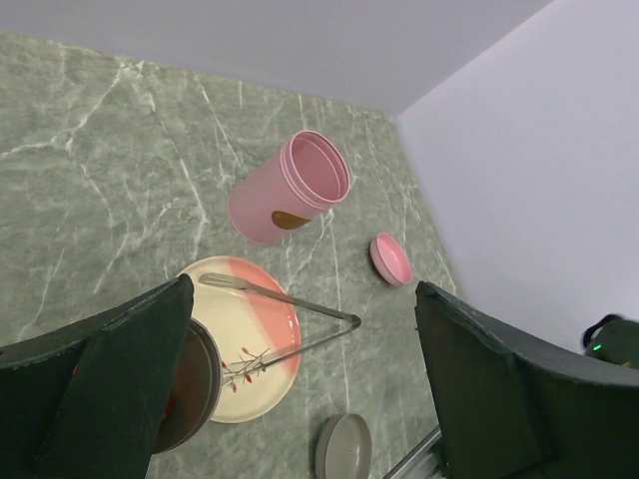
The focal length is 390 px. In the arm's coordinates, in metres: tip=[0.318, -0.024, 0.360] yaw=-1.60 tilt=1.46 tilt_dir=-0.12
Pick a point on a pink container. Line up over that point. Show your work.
Pink container: at (263, 215)
Spot straight below the gripper: (92, 400)
Offset right in the picture ≈ 0.131 m
Offset up in the picture ≈ 0.249 m
Picture right, in the arm's axes = (cos(yaw), sin(yaw)) = (cos(-1.60), sin(-1.60)) = (-0.029, -1.000)
Picture up, in the arm's axes = (-sin(yaw), cos(yaw)) = (1.000, -0.029)
Move = offset right * picture right + offset up * picture up = 0.131 * (-0.029, -1.000) + 0.249 * (1.000, -0.029) = (0.245, -0.138) m
New position = tip + move = (0.318, -0.024) + (0.245, -0.138) = (0.563, -0.162) m
Length of the move = sqrt(0.245^2 + (-0.138)^2) = 0.281 m
Lined up before moving (within 0.02 m)? 0.281 >= 0.02, so no
